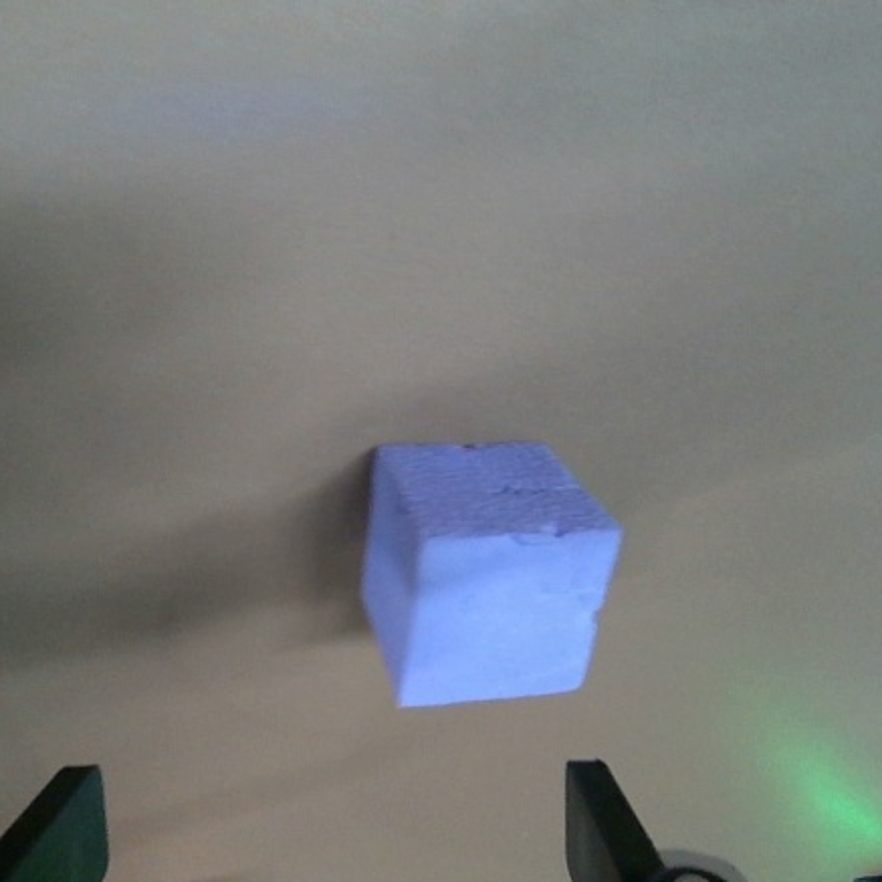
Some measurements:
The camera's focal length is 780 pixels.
end effector aim correction toward the loose purple block @ <487, 576> = right: 3.8 cm and up: 2.9 cm
fingertip plane to the loose purple block @ <487, 576> = 5.4 cm
